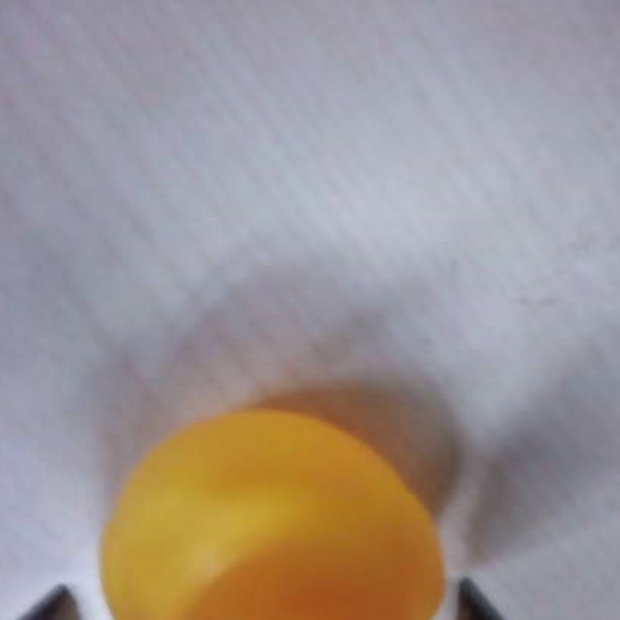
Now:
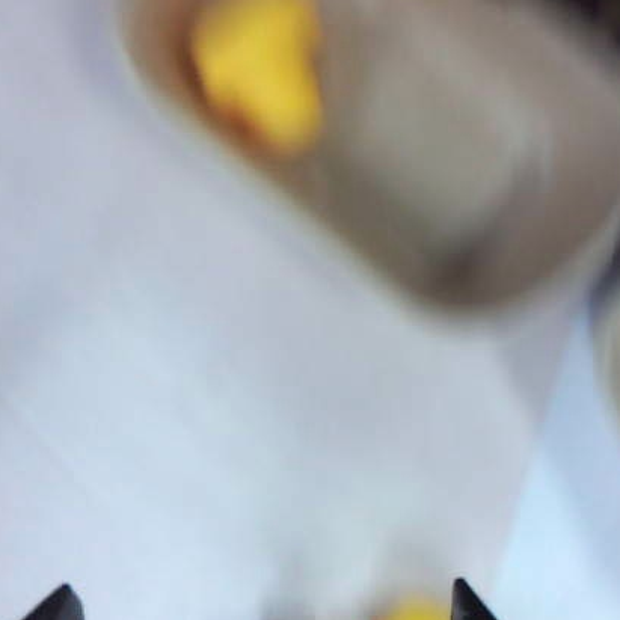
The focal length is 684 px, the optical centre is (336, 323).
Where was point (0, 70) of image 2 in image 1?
out of view
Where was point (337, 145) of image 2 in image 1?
out of view
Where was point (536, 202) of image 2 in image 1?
out of view
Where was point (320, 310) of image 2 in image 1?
out of view
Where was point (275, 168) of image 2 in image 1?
out of view
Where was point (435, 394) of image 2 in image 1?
out of view
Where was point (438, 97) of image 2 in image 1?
out of view
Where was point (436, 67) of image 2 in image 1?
out of view
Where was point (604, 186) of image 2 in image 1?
out of view
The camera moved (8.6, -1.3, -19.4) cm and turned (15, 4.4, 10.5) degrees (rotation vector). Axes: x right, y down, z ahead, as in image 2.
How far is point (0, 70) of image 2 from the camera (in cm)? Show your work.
Match in image 1: out of view, so can't triangulate
Estimated depth ≈ 26.5 cm
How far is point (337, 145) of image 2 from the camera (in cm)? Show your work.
Match in image 1: out of view, so can't triangulate
Estimated depth ≈ 27.2 cm
